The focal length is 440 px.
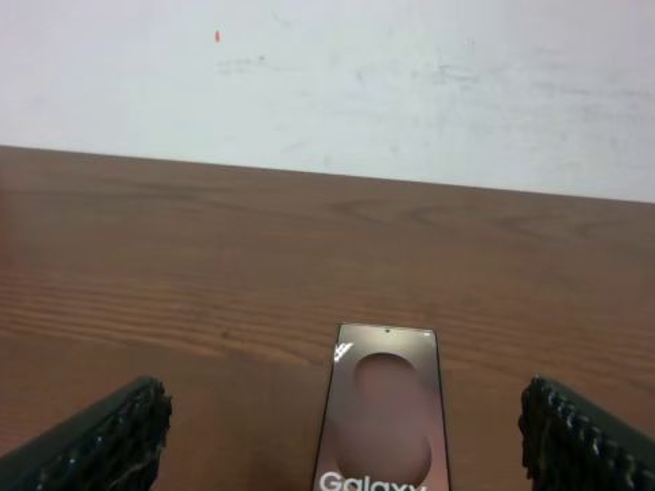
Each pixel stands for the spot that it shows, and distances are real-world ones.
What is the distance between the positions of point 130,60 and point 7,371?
1.369 feet

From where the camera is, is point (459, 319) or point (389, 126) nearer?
point (459, 319)

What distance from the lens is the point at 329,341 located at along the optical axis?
0.341 m

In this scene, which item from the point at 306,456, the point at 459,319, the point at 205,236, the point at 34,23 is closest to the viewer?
the point at 306,456

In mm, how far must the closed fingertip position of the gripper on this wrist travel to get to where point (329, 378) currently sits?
224

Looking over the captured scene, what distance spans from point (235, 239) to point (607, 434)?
420 mm

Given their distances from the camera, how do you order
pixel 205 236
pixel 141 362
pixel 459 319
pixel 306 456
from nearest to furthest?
pixel 306 456 → pixel 141 362 → pixel 459 319 → pixel 205 236

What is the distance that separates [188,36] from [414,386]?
49.1cm

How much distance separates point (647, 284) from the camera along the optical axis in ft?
1.385

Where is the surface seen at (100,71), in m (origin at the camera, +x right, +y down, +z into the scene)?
(-0.292, -0.224, 0.582)

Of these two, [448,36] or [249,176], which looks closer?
[448,36]

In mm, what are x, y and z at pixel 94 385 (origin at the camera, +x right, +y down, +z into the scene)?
(-154, 93, 299)

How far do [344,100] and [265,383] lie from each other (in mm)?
389

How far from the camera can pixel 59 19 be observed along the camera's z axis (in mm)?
557

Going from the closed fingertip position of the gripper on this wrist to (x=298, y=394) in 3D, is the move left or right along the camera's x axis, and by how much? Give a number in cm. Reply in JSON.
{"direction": "left", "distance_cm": 2.3}

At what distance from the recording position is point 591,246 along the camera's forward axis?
0.480 m

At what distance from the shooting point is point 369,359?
316 mm

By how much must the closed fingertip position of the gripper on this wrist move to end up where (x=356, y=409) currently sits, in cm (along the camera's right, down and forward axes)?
(1.5, 7.1, 18.7)

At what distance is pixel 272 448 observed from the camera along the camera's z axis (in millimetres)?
264

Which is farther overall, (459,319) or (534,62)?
(534,62)

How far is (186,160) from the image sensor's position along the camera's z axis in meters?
0.632

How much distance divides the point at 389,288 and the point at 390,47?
0.307 meters

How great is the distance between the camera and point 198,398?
0.958 feet

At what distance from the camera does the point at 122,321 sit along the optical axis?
13.88 inches

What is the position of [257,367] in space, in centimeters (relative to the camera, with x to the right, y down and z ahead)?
(-4.9, 8.7, 31.7)

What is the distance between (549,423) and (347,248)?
37.3 centimetres

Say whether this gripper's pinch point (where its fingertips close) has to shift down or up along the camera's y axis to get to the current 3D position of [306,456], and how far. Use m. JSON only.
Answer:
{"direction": "down", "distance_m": 0.090}
